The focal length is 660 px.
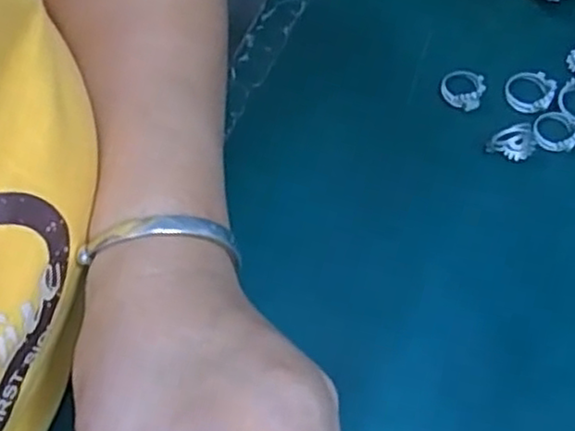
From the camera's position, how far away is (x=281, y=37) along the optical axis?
0.35m

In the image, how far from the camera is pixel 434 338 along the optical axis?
0.934 ft

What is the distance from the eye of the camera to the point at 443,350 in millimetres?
282

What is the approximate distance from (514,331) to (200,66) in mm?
174

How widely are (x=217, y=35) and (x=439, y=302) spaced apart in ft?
0.49

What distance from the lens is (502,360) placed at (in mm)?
279

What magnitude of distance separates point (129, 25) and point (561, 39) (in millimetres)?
223

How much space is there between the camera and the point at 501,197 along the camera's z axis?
311 mm

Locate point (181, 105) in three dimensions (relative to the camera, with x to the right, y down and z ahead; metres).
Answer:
(-0.037, -0.038, 0.231)

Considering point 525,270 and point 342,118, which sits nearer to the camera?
point 525,270

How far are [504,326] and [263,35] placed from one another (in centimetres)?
19.0

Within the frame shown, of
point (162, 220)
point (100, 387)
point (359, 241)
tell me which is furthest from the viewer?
point (359, 241)

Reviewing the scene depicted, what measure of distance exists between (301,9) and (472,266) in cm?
16.4

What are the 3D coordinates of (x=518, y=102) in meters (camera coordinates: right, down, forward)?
(0.115, -0.057, 0.323)

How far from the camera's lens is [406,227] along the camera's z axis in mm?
310

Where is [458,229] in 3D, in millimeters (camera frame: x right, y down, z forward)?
(81, 7, 307)

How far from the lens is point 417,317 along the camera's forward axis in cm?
29.0

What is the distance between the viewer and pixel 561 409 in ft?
0.90

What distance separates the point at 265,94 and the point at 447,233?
0.379 feet

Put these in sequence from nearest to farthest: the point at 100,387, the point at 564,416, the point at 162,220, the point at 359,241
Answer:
the point at 100,387 < the point at 162,220 < the point at 564,416 < the point at 359,241

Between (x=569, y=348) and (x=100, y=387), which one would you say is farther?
(x=569, y=348)

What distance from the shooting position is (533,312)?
0.29 meters

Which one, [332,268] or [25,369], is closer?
[25,369]
